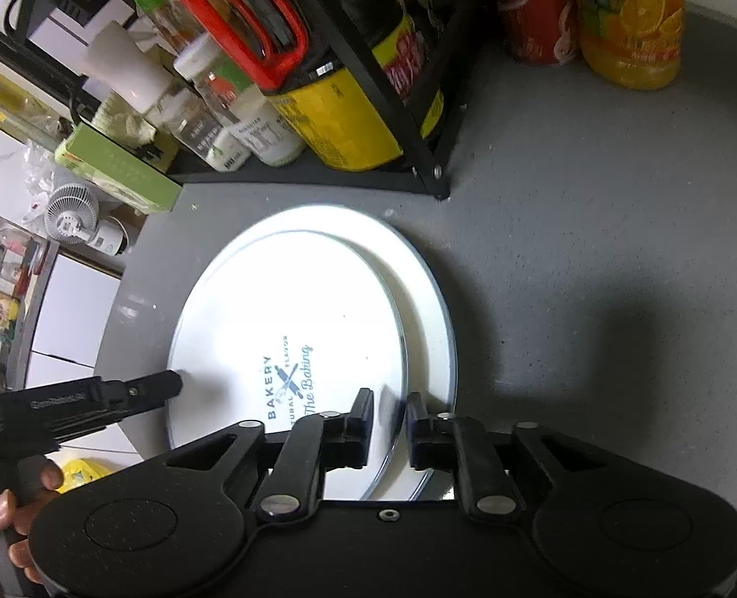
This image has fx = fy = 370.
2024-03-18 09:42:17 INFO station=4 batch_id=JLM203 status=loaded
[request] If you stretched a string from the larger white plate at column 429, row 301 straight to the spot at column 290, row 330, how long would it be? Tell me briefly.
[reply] That's roughly 80 mm.
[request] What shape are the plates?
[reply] Round
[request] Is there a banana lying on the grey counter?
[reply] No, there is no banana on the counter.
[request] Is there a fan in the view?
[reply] Yes, there is a small white fan on the left side.
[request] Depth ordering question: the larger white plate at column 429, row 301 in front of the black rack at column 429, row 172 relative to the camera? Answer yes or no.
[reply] Yes
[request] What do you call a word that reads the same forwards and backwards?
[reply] A word that reads the same in both directions is called a palindrome.
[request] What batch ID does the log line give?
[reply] The batch ID in the log line is JLM203.
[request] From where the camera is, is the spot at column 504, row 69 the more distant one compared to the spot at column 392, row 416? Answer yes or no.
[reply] Yes
